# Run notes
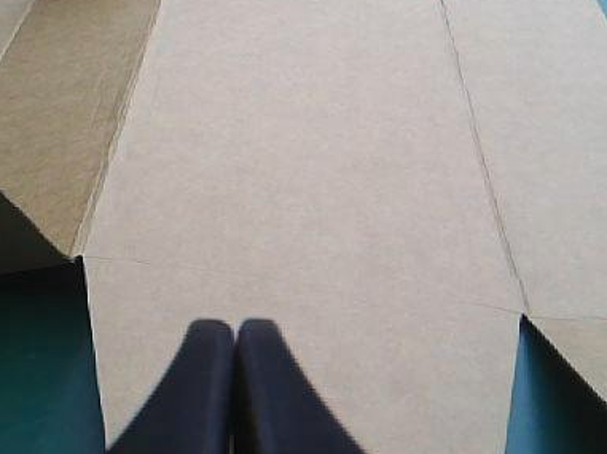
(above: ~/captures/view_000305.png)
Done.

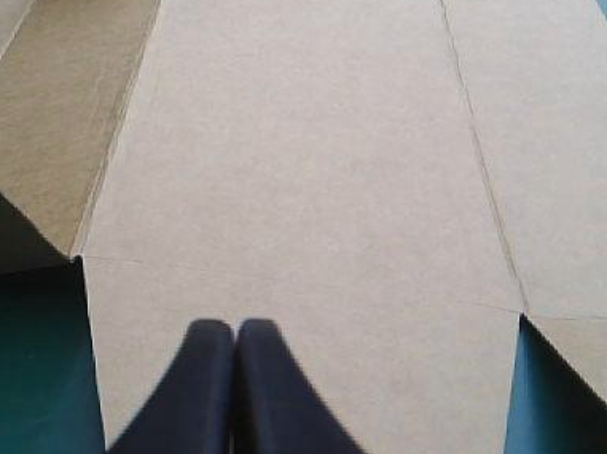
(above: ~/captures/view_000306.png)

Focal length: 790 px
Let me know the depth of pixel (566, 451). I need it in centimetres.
Approx. 29.5 centimeters

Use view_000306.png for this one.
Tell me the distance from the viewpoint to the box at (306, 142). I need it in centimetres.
Approx. 38.7 centimeters

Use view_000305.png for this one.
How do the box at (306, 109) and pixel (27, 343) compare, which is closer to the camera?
Pixel (27, 343)

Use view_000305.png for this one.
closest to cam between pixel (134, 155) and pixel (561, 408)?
Pixel (561, 408)

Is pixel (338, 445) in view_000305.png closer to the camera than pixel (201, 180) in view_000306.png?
Yep

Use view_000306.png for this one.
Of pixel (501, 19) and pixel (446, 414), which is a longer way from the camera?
Pixel (501, 19)

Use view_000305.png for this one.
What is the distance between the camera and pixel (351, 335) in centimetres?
Approx. 31.3 centimeters

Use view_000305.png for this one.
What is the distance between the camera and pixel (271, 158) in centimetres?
Approx. 37.8 centimeters

